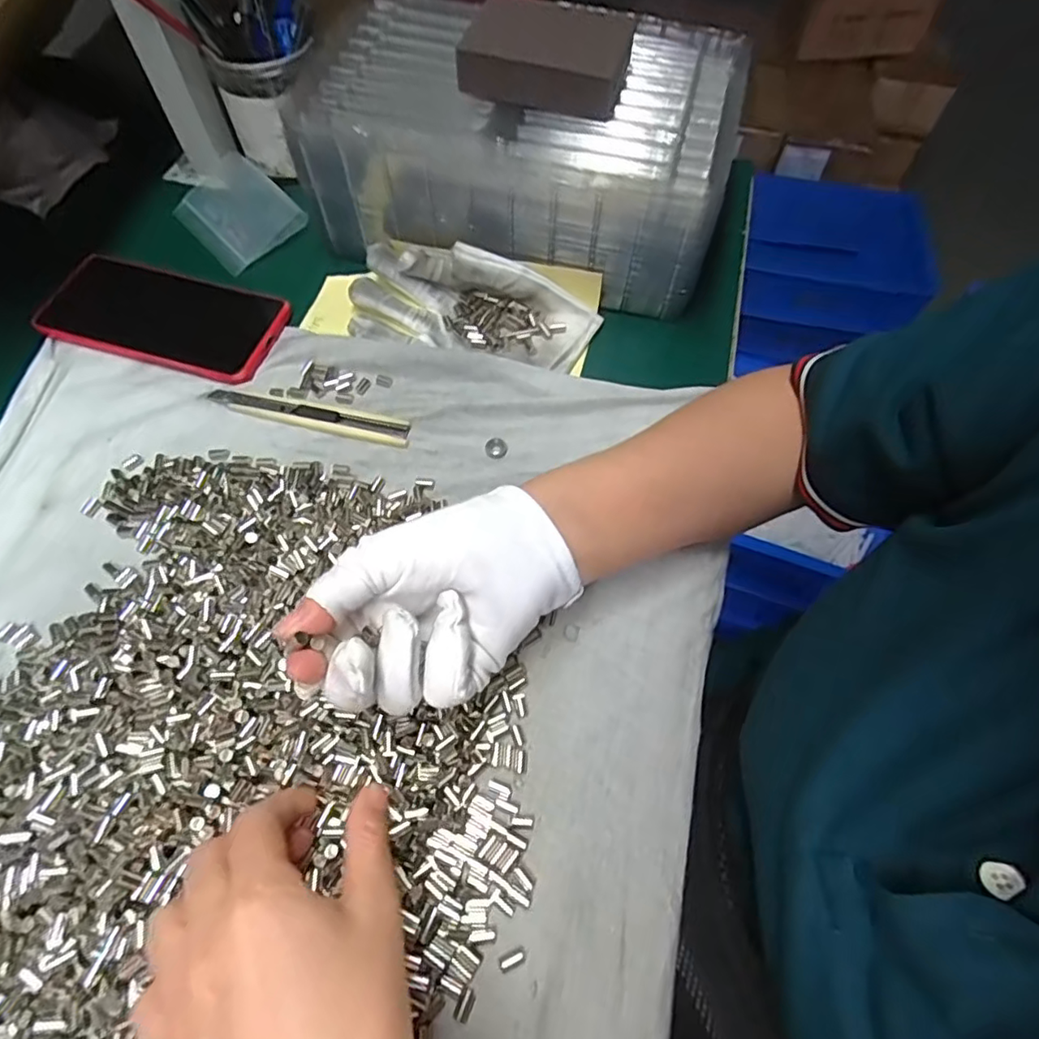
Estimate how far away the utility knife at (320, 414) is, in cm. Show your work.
Opposite edges: (207, 394), (408, 435)
True size parallel to the image plane: about 13.5 cm
Apparent size = sqrt((408 - 207)^2 + (435 - 394)^2) = 205 px
Focal length: about 580 px
Depth = focal length * true size / apparent size = 580 * 13.5 / 205 = 38.2 cm
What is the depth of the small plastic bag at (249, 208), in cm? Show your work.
Opposite edges: (201, 178), (272, 251)
True size parallel to the image plane: about 8.1 cm
Apparent size = sqrt((272 - 201)^2 + (251 - 178)^2) = 102 px
Depth = focal length * true size / apparent size = 580 * 8.1 / 102 = 46.1 cm
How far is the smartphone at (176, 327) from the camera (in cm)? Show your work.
Opposite edges: (56, 291), (274, 344)
True size parallel to the image plane: about 15.9 cm
Apparent size = sqrt((274 - 56)^2 + (344 - 291)^2) = 224 px
Depth = focal length * true size / apparent size = 580 * 15.9 / 224 = 41.2 cm
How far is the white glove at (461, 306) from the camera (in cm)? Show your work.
Opposite edges: (359, 279), (601, 324)
True size parallel to the image plane: about 17.2 cm
Apparent size = sqrt((601 - 359)^2 + (324 - 279)^2) = 246 px
Depth = focal length * true size / apparent size = 580 * 17.2 / 246 = 40.6 cm
